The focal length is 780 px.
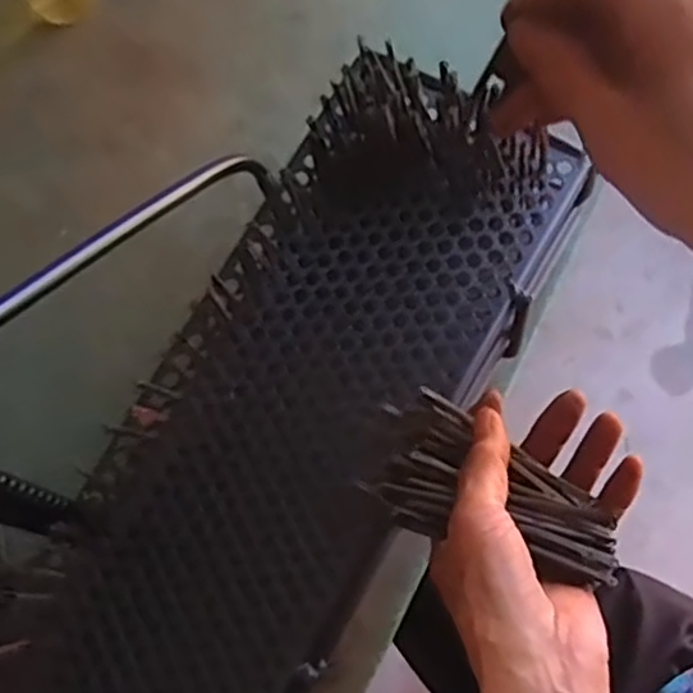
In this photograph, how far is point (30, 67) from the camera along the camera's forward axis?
0.59 meters

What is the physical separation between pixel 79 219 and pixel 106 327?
0.08m

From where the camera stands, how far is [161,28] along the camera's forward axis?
598 mm

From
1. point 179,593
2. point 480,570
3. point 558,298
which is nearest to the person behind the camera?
point 480,570

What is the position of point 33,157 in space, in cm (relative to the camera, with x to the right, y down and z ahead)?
(-20.3, -11.7, 57.2)

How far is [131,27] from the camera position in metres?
0.60

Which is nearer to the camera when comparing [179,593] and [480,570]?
[480,570]

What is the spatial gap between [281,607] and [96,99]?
1.270ft

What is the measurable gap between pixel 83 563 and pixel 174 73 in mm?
355

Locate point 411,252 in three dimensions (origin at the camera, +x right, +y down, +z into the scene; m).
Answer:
(0.036, -0.046, 0.423)

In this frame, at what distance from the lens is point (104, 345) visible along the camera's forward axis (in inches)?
20.76

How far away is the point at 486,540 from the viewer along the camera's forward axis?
0.30m

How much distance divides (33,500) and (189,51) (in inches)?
13.89

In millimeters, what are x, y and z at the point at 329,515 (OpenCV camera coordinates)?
(-8, 85, 376)

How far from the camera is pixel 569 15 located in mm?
300

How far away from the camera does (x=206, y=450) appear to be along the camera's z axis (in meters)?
0.40

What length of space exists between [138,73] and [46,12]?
0.08m

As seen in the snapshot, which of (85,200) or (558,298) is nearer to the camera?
(85,200)

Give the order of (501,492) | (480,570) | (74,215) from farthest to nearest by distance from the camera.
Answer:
(74,215)
(501,492)
(480,570)

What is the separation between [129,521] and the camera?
0.39 metres

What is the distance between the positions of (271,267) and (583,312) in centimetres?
72.9

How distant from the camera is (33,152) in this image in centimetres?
57.4

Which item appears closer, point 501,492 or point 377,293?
point 501,492
